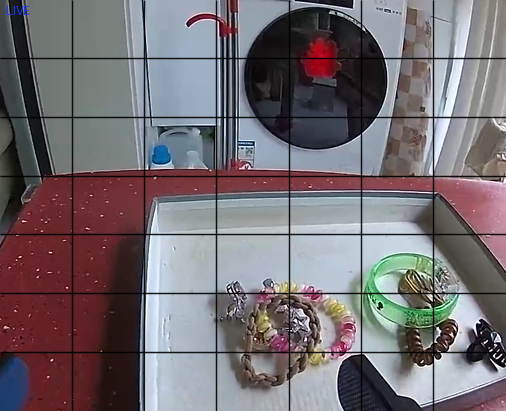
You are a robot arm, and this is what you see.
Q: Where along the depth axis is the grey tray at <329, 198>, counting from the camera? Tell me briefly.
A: Approximately 34.4 cm.
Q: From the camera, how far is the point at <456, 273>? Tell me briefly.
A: 31.0 cm, roughly.
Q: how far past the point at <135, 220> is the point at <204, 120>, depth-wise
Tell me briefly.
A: About 92.8 cm.
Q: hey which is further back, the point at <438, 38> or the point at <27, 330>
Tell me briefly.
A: The point at <438, 38> sits farther back.
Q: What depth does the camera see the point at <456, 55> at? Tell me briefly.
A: The depth is 134.2 cm.
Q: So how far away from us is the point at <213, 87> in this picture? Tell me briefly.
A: Looks like 120.9 cm.
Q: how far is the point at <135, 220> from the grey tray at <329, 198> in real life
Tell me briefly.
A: Looks like 18.6 cm.
